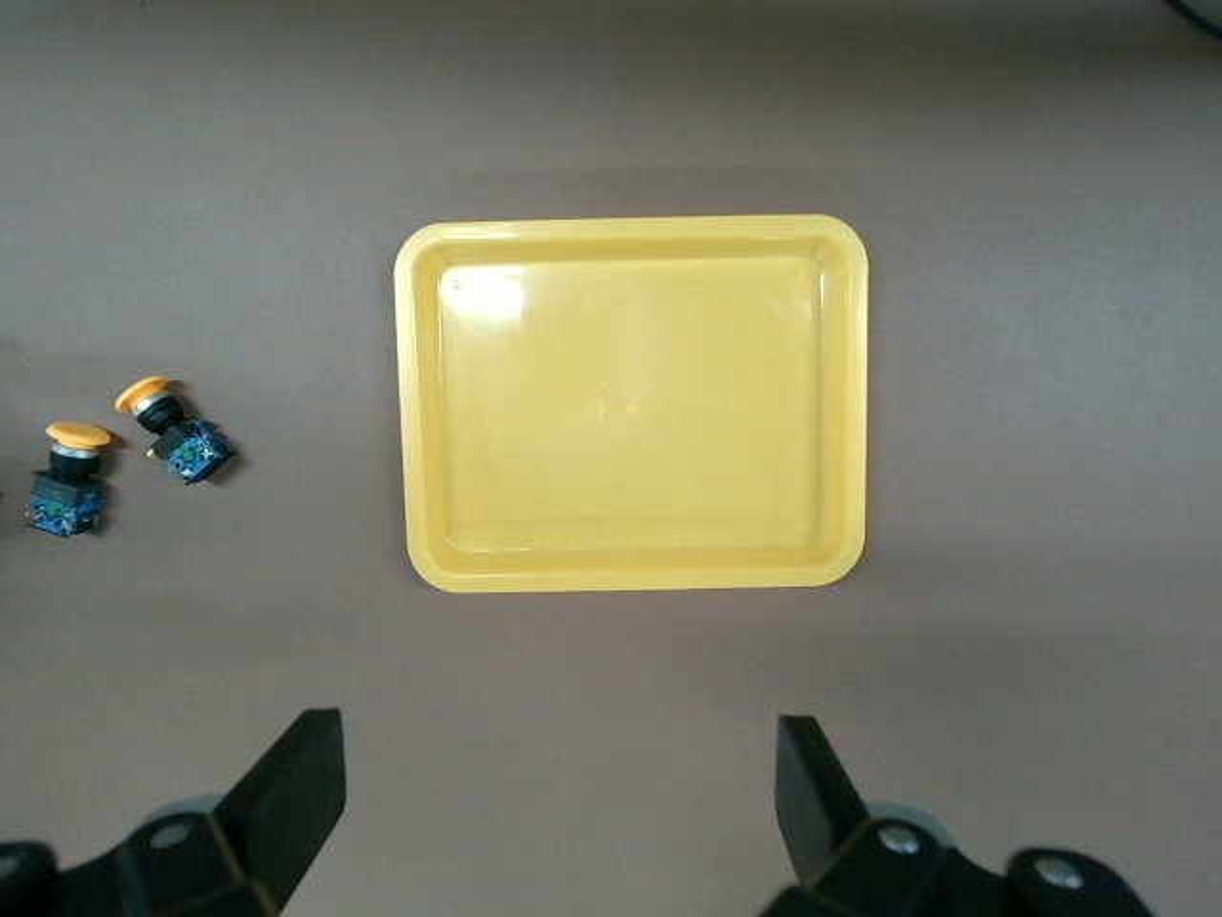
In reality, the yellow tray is 0.339 meters wide.
